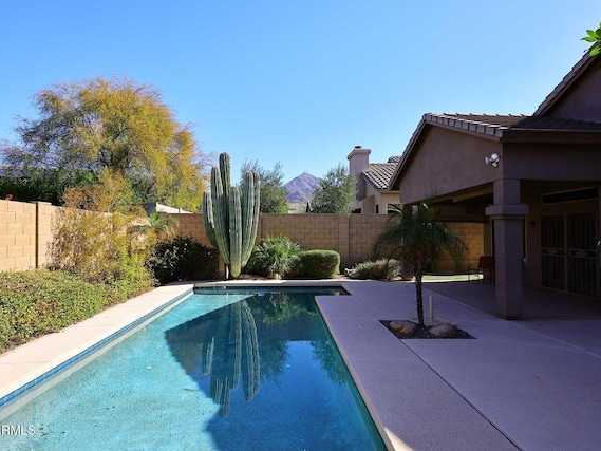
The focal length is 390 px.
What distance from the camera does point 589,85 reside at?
920 cm

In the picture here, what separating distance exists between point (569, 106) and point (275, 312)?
9204 mm

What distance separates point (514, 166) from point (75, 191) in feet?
35.5

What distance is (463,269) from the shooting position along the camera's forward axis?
17427mm

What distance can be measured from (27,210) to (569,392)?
10444 millimetres

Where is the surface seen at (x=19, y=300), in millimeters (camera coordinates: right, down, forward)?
(-4775, 1275, 6651)

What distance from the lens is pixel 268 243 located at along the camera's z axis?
52.7 feet

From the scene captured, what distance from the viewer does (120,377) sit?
19.8 feet

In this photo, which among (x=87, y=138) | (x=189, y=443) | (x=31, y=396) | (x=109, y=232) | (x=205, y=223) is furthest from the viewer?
(x=87, y=138)

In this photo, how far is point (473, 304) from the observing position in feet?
33.1

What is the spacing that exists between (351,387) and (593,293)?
8.80m

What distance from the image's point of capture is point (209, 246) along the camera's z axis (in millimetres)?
16107

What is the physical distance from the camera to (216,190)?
14.6 meters

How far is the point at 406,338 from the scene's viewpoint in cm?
720

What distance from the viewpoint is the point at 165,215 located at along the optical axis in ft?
52.1

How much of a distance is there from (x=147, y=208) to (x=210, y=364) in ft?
52.1

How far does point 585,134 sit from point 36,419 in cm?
1039

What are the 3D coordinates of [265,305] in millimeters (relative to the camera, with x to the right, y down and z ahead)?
(-1036, 2387, 11702)

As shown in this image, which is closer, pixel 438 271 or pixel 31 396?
pixel 31 396

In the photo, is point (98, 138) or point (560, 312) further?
point (98, 138)

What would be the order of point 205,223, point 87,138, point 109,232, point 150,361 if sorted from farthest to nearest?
1. point 87,138
2. point 205,223
3. point 109,232
4. point 150,361

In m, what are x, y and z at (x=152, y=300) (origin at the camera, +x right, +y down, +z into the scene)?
(-4.10, 2.08, 10.88)

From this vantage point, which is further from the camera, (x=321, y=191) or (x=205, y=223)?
(x=321, y=191)
